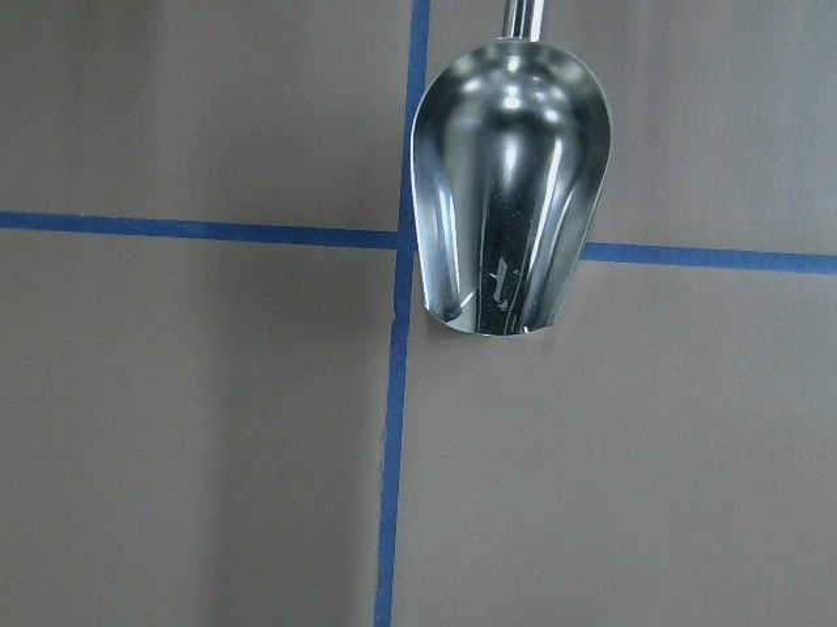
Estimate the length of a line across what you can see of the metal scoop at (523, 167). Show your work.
Physical span ≈ 9.4 cm
Edges: (412, 167), (604, 167)
Apparent span = 604 − 412 = 192 px
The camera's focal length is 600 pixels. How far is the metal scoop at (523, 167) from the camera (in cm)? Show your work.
Depth = focal length × physical span / apparent span = 600 × 9.4 / 192 = 29.4 cm
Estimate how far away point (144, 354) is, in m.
0.351
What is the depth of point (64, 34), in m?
0.348
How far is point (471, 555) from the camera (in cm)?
34.4
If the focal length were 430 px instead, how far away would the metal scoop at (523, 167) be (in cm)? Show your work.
Depth = focal length × physical span / apparent span = 430 × 9.4 / 192 = 21.1 cm
